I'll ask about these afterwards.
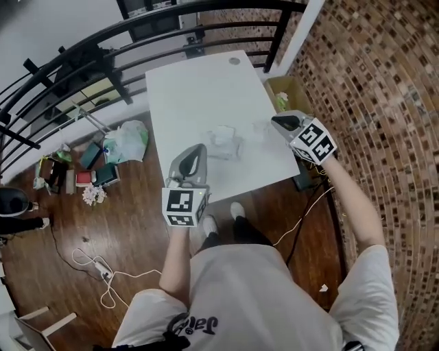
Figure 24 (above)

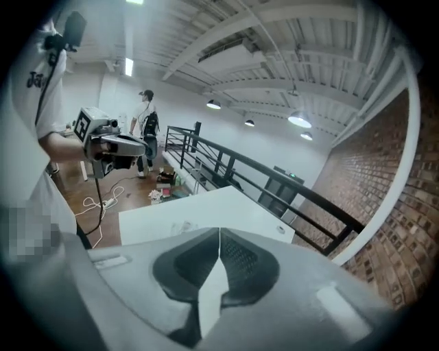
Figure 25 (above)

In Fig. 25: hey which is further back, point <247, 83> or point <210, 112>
Point <210, 112>
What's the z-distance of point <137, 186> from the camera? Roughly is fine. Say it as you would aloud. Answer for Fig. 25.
Five feet
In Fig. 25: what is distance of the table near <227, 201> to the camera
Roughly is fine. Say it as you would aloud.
Two feet
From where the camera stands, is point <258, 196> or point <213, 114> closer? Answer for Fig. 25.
Point <213, 114>
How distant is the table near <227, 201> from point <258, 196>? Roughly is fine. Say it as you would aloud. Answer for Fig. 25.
Twenty-one feet
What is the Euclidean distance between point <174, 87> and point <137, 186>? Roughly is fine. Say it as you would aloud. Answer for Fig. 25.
Fourteen feet
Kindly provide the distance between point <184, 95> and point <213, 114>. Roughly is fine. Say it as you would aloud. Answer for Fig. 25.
Six feet
